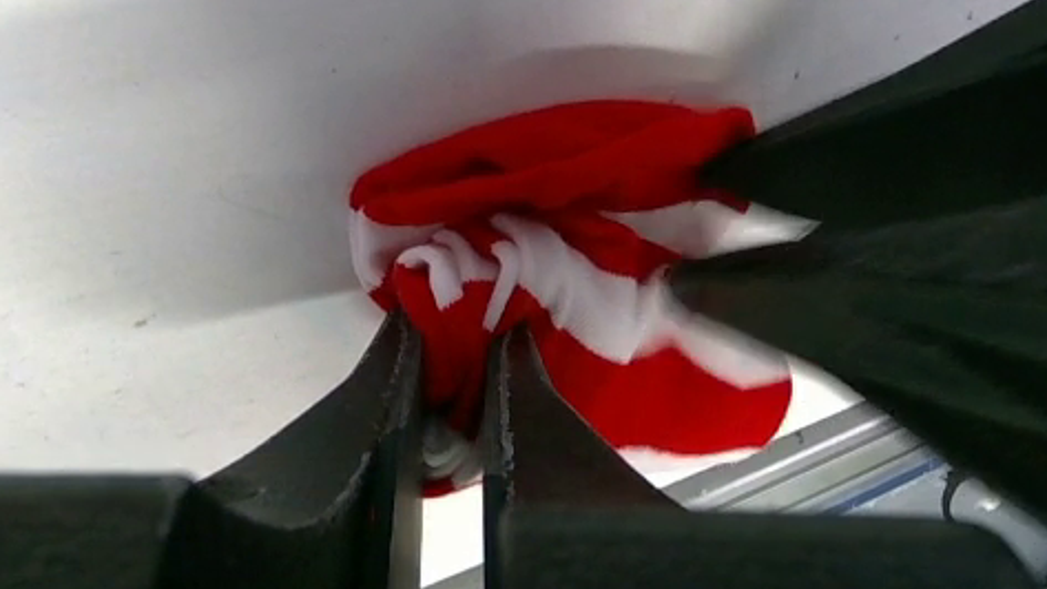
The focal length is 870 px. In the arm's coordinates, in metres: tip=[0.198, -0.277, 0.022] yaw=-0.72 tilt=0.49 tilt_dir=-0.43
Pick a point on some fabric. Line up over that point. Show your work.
Fabric: at (545, 218)
Spot straight below the gripper: (428, 268)
Offset right in the image ≈ 0.019 m
Offset up in the image ≈ 0.012 m
Image right, in the arm's axes = (cos(yaw), sin(yaw)) = (cos(-0.72), sin(-0.72)) = (0.752, -0.659)
Image up, in the arm's axes = (-sin(yaw), cos(yaw)) = (0.659, 0.752)
Move = offset right × image right + offset up × image up = 0.019 × (0.752, -0.659) + 0.012 × (0.659, 0.752) = (0.022, -0.003) m
Goal = tip + move = (0.198, -0.277) + (0.022, -0.003) = (0.220, -0.280) m
Distance to move = √(0.022² + (-0.003)²) = 0.022 m
Already lined up (within 0.02 m)? 0.022 ≥ 0.02, so no
